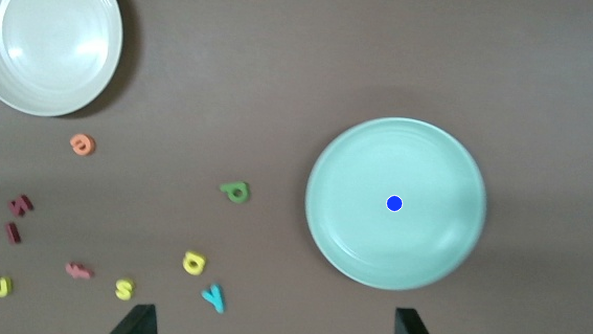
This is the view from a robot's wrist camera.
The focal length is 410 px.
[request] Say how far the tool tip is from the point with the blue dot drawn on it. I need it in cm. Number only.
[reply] 33.9
